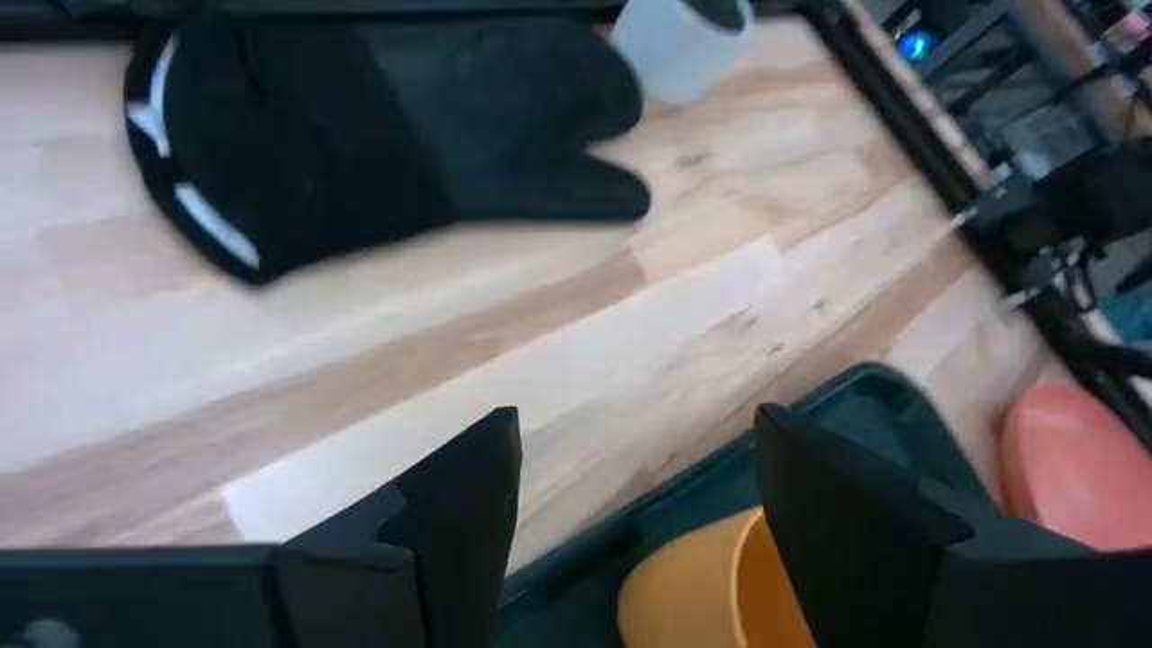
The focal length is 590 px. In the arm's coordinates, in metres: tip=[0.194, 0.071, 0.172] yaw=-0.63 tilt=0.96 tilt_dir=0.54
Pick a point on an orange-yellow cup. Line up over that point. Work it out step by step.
Orange-yellow cup: at (706, 594)
Where the gripper would land: (397, 554)
Error right in the image ≈ 0.092 m
Error up in the image ≈ -0.018 m
Image right, in the arm's axes = (cos(yaw), sin(yaw)) = (cos(-0.63), sin(-0.63)) = (0.808, -0.589)
Image up, in the arm's axes = (-sin(yaw), cos(yaw)) = (0.589, 0.808)
Move = error right × image right + error up × image up = 0.092 × (0.808, -0.589) + (-0.018) × (0.589, 0.808) = (0.064, -0.069) m
Target = tip + move = (0.194, 0.071) + (0.064, -0.069) = (0.258, 0.002) m
Distance to move = √(0.064² + (-0.069)²) = 0.094 m
Lined up to begin with (within 0.02 m)? 0.094 ≥ 0.02, so no
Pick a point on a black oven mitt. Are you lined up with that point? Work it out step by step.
Black oven mitt: at (333, 137)
Where the gripper would land: (397, 554)
Error right in the image ≈ -0.070 m
Error up in the image ≈ 0.196 m
Image right, in the arm's axes = (cos(yaw), sin(yaw)) = (cos(-0.63), sin(-0.63)) = (0.808, -0.589)
Image up, in the arm's axes = (-sin(yaw), cos(yaw)) = (0.589, 0.808)
Move = error right × image right + error up × image up = -0.070 × (0.808, -0.589) + 0.196 × (0.589, 0.808) = (0.059, 0.200) m
Target = tip + move = (0.194, 0.071) + (0.059, 0.200) = (0.253, 0.271) m
Distance to move = √(0.059² + 0.200²) = 0.209 m
Lined up (within 0.02 m)? 0.209 ≥ 0.02, so no
